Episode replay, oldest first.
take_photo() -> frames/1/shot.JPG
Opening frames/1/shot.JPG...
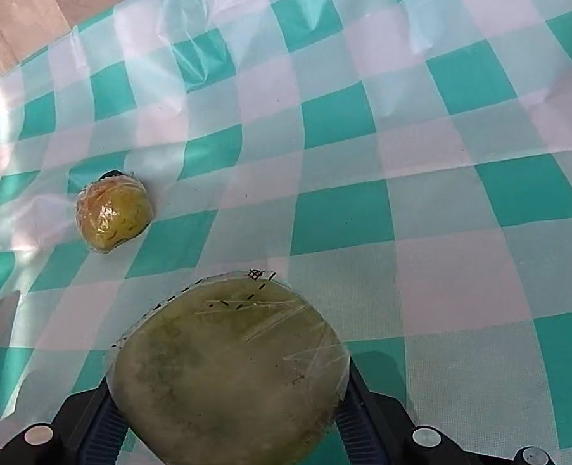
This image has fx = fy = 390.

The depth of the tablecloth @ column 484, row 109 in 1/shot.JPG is 24 cm.
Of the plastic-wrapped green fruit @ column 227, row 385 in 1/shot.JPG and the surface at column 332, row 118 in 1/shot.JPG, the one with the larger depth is the surface at column 332, row 118 in 1/shot.JPG.
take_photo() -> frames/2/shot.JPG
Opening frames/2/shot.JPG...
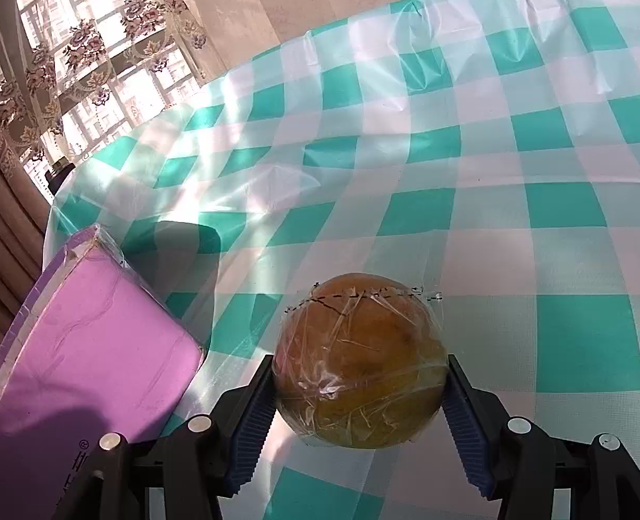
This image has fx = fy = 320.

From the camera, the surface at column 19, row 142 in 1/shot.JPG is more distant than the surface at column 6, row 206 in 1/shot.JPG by 7 cm.
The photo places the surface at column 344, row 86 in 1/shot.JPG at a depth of 31 cm.
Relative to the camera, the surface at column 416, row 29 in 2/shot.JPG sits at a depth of 30 cm.
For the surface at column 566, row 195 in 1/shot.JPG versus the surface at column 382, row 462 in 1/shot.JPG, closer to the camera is the surface at column 382, row 462 in 1/shot.JPG.
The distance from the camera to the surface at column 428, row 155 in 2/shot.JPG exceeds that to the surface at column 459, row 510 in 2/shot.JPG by 21 cm.
